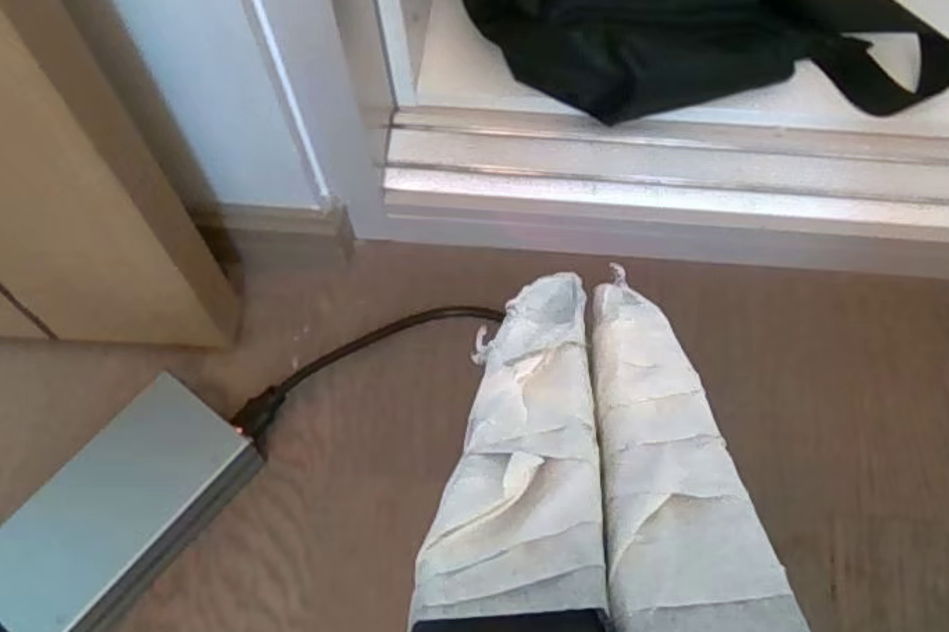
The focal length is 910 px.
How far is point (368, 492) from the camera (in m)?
0.745
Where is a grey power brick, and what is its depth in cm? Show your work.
Pixel: (106, 521)
Endpoints: (2, 629), (217, 414)
Apparent span = √((217 − 2)² + (629 − 414)²) = 304 px
True span ≈ 21.7 cm
Distance = focal length × true span / apparent span = 910 × 21.7 / 304 = 65.0 cm
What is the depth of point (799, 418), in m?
0.763
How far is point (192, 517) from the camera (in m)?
0.702
